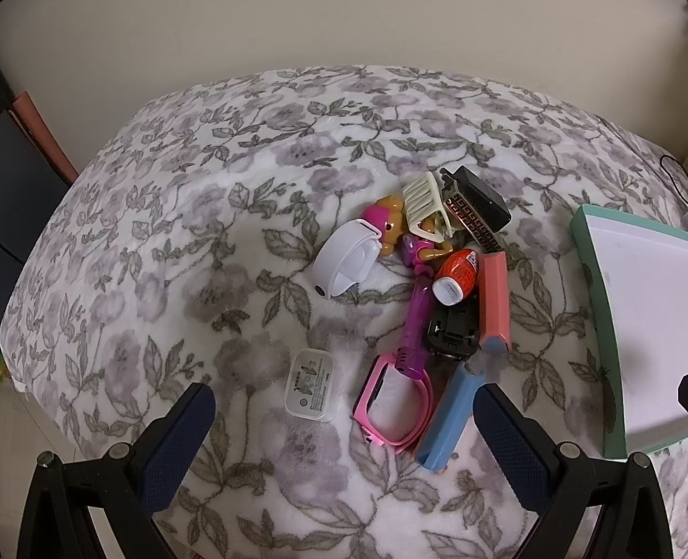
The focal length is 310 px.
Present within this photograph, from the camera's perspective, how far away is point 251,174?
1.062ft

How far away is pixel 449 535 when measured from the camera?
0.460ft

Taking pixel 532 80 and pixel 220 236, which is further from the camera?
pixel 532 80

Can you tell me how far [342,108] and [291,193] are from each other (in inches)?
6.96

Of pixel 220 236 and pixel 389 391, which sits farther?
pixel 220 236

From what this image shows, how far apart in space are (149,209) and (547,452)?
43.7cm

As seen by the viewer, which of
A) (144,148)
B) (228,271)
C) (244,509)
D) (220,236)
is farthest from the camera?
(144,148)

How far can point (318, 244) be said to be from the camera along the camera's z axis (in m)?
0.265

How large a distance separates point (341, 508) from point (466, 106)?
475 mm

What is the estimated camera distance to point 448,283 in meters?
0.188

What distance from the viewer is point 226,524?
15.7cm

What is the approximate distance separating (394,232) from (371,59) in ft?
1.396

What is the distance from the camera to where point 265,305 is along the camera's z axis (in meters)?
0.243

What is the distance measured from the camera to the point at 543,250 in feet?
0.774

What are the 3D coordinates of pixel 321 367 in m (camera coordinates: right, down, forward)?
(-0.013, 0.052, 0.174)

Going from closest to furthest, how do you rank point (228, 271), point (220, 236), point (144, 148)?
point (228, 271) → point (220, 236) → point (144, 148)

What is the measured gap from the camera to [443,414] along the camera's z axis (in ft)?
0.510

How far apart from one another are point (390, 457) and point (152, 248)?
317 mm

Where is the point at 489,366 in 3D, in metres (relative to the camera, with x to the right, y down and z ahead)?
(0.106, 0.062, 0.197)

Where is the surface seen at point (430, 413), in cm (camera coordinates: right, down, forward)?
(5.9, 9.0, 18.6)

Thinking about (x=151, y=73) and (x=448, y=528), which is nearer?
(x=448, y=528)

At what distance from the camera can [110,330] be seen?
0.252 m

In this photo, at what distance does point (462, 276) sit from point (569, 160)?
276mm
